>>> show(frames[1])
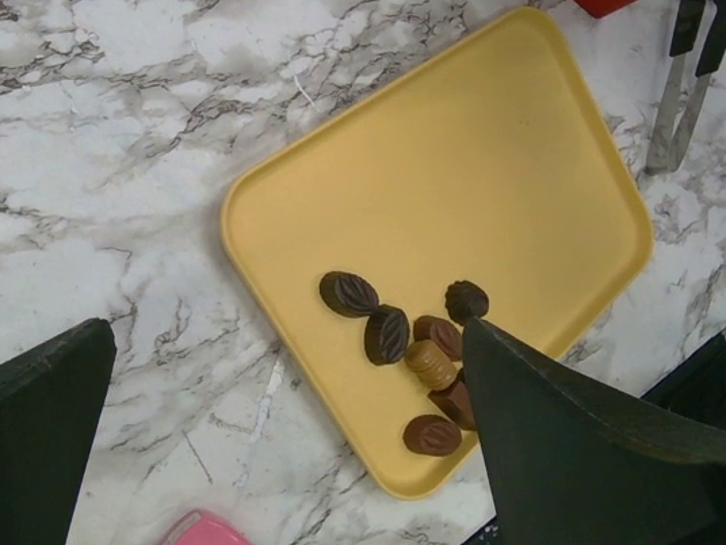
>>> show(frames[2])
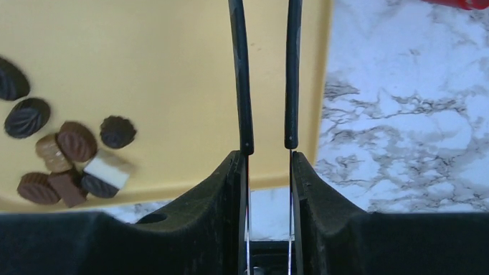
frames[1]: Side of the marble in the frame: left.
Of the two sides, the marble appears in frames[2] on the right.
